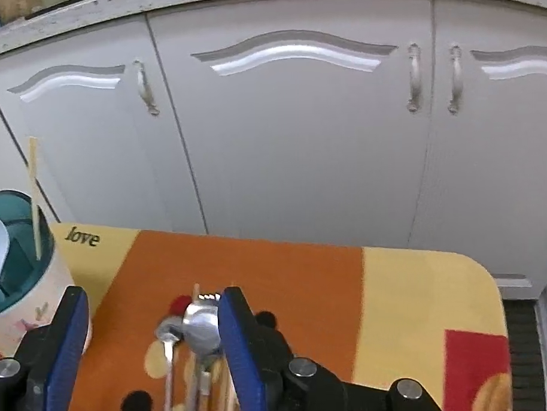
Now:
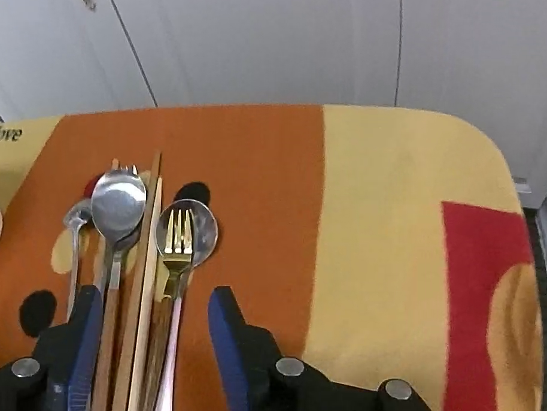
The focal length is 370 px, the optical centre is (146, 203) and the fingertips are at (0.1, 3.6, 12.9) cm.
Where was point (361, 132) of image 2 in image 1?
[391, 271]
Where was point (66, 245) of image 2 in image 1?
[159, 355]
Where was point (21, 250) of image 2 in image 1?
[113, 353]
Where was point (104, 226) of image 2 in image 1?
[196, 346]
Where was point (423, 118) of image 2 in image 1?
[439, 259]
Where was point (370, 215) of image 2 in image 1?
[393, 341]
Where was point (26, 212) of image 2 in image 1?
[113, 319]
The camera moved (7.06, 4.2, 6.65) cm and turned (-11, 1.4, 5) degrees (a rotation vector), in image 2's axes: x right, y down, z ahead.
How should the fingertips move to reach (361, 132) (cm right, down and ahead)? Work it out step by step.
Match in image 1: (391, 271)
Lens distortion: too large to triangulate
Depth ≈ 23.8 cm
Right of the camera ≈ 15.9 cm
Down from the camera ≈ -5.3 cm
Offset = (right, down, depth) − fingertips = (15.9, -5.3, 23.8) − (0.1, 3.6, 12.9) = (15.8, -8.9, 10.9) cm
Is that point where the fingertips would close? no
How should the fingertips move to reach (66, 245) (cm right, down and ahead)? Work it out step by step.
Match in image 1: (159, 355)
Lens distortion: small
Corrected for the turn = (159, 355) rotated by (11, -1.4, -5) degrees = (159, 276)
Shift in x = 159 − 66 = 93 px
Pixels from centre = 159 − 146 = 13 px
Depth = (focal length × move right − pixels from centre × move ahead) / shift = (370 × 7.06 − 13 × 6.65) / 93 = (2612.2 − 86.45) / 93 = 2525.75 / 93 = 27.2 cm
Right of the camera = (x − centre x) × depth / focal length = (66 − 146) × 27.2 / 370 = -5.9 cm
Down from the camera = (y − centre y) × depth / focal length = (245 − 203) × 27.2 / 370 = 3.1 cm
Offset = (right, down, depth) − fingertips = (-5.9, 3.1, 27.2) − (0.1, 3.6, 12.9) = (-6.0, -0.5, 14.3) cm
Is that point where the fingertips would close? no
